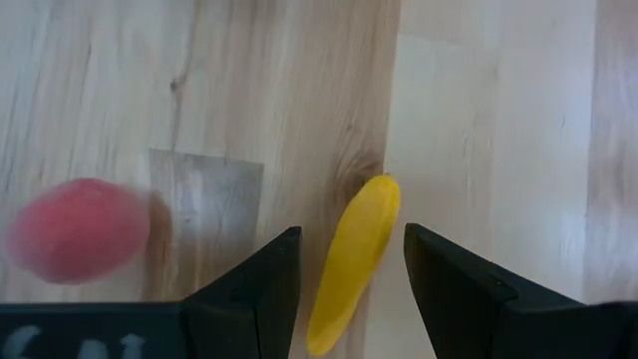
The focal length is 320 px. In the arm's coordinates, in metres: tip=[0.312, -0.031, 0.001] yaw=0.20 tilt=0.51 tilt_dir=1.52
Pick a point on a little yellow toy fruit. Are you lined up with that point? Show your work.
Little yellow toy fruit: pixel (366, 222)
Going straight down, the gripper lands at: (352, 239)
Error right in the picture ≈ 0.003 m
Error up in the picture ≈ 0.005 m
Picture right, in the arm's axes = (cos(yaw), sin(yaw)) = (cos(0.20), sin(0.20)) = (0.980, 0.199)
Picture up, in the arm's axes = (-sin(yaw), cos(yaw)) = (-0.199, 0.980)
Move = error right × picture right + error up × picture up = 0.003 × (0.980, 0.199) + 0.005 × (-0.199, 0.980) = (0.002, 0.005) m
New position = tip + move = (0.312, -0.031) + (0.002, 0.005) = (0.314, -0.026) m
Length of the move = √(0.002² + 0.005²) = 0.005 m
Lined up (within 0.02 m)? 0.005 < 0.02, so yes
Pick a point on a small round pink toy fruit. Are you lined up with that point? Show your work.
Small round pink toy fruit: pixel (78, 230)
Going straight down, the gripper lands at: (352, 239)
Error right in the picture ≈ -0.078 m
Error up in the picture ≈ 0.004 m
Picture right, in the arm's axes = (cos(yaw), sin(yaw)) = (cos(0.20), sin(0.20)) = (0.980, 0.199)
Picture up, in the arm's axes = (-sin(yaw), cos(yaw)) = (-0.199, 0.980)
Move = error right × picture right + error up × picture up = -0.078 × (0.980, 0.199) + 0.004 × (-0.199, 0.980) = (-0.077, -0.012) m
New position = tip + move = (0.312, -0.031) + (-0.077, -0.012) = (0.235, -0.043) m
Length of the move = √((-0.077)² + (-0.012)²) = 0.078 m
Lined up (within 0.02 m)? 0.078 ≥ 0.02, so no
